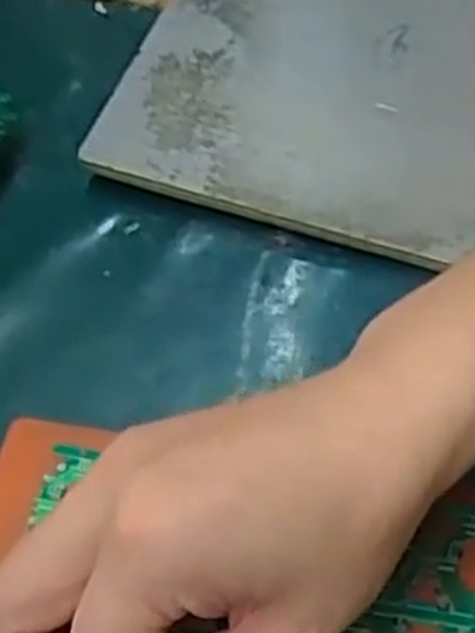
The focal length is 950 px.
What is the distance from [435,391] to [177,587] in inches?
3.25

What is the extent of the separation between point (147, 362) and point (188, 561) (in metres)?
0.170

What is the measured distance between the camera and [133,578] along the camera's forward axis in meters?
0.225

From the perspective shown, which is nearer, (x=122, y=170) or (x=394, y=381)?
(x=394, y=381)

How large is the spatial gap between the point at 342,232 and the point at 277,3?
139mm

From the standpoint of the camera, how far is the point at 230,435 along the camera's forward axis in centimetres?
24.2

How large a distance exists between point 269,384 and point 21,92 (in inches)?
8.38

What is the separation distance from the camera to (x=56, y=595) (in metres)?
0.246

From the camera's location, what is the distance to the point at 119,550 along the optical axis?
0.743 ft

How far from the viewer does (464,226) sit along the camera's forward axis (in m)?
0.395

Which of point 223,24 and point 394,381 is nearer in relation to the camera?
point 394,381

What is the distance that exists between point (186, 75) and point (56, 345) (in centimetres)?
14.6

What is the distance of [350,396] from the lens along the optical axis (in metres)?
0.250

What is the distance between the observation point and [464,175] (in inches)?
15.94

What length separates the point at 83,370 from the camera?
38.8 centimetres

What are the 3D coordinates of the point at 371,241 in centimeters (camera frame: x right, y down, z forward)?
(5.7, -3.1, 39.9)

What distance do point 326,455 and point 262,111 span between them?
0.238m

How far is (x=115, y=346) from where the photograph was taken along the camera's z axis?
394 mm

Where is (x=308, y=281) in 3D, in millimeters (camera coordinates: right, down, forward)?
(30, -14, 401)

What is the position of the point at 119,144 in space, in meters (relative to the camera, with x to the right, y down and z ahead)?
(-0.050, -0.074, 0.436)
